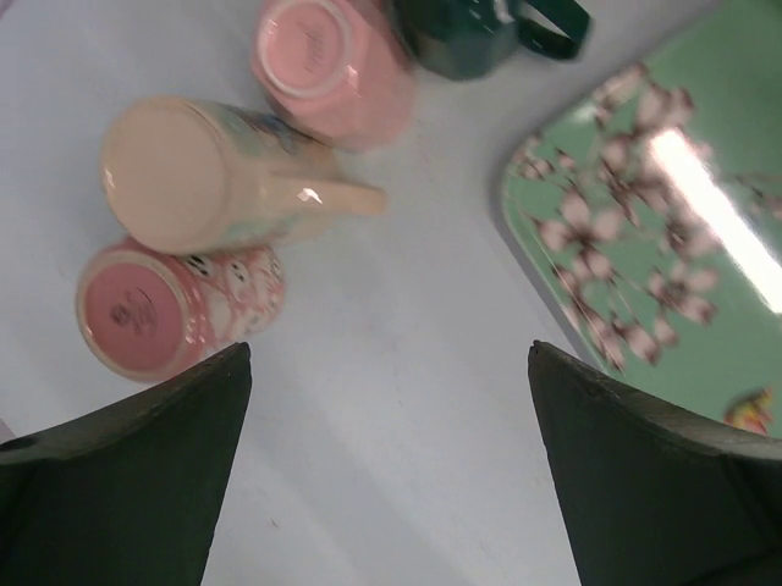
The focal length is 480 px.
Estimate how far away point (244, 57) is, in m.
0.344
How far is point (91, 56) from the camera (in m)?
0.364
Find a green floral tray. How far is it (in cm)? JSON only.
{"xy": [642, 202], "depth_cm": 31.5}
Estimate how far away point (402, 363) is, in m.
0.373
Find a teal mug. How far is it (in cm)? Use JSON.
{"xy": [460, 39], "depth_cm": 24.8}
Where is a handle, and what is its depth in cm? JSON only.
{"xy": [299, 195], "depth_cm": 26.2}
